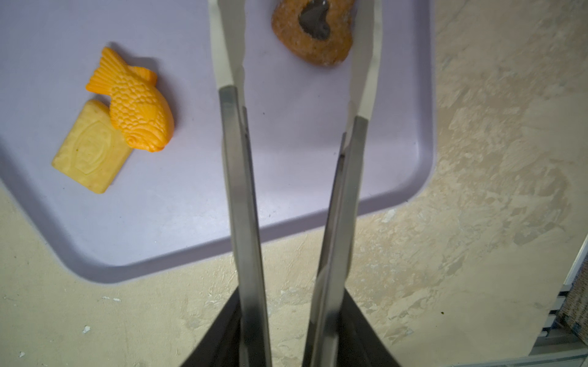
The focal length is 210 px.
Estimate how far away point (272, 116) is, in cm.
15.5
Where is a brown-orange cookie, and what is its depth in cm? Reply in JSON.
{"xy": [325, 52], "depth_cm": 13.4}
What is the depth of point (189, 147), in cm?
16.0
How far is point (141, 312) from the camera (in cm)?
20.9
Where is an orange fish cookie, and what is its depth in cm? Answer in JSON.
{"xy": [141, 116], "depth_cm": 13.5}
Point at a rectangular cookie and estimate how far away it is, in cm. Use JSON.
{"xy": [95, 150], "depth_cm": 14.9}
